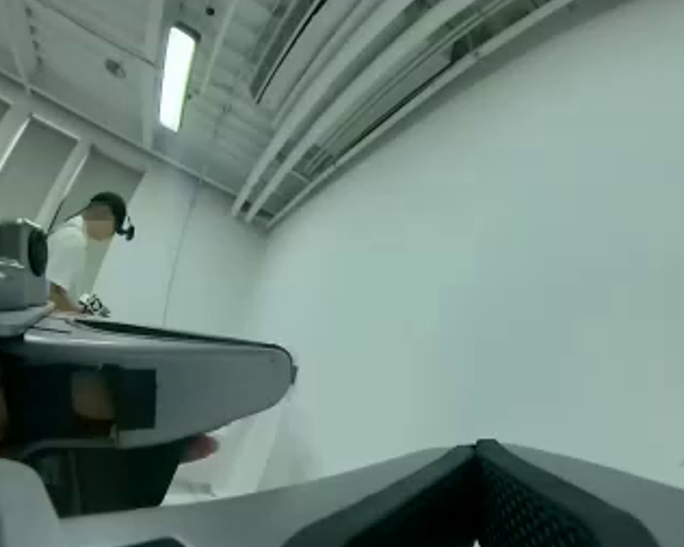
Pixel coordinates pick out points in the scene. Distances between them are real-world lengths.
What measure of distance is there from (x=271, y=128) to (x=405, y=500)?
2953mm

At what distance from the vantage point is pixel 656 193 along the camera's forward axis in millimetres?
457

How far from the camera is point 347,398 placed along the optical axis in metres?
1.174

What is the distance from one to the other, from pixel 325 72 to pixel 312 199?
1075 millimetres

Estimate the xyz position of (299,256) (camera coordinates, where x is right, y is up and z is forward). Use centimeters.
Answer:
(-28.8, 11.7, 234.9)

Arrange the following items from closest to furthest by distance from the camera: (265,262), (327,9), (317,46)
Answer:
(327,9) < (317,46) < (265,262)

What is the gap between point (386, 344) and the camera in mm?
1093

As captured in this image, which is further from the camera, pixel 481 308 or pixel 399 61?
pixel 399 61

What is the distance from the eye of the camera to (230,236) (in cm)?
351.4

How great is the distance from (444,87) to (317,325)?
4.657ft

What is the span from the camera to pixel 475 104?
125.2 centimetres

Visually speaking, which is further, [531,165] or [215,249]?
[215,249]

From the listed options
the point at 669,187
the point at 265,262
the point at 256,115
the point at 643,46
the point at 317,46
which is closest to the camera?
the point at 669,187

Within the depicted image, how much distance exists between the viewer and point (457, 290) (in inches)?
35.06

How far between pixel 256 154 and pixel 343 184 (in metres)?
1.220

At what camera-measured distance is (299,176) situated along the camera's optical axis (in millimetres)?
2722

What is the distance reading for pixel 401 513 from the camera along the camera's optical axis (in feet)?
0.224

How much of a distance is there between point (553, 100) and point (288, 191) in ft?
8.358

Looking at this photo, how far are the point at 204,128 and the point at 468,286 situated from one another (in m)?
2.907

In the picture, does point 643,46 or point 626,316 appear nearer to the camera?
point 626,316

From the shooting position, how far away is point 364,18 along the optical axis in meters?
1.424

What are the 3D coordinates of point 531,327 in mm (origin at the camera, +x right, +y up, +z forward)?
(407, -123, 628)

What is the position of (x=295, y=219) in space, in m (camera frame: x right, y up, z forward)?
(-0.398, 0.451, 2.896)
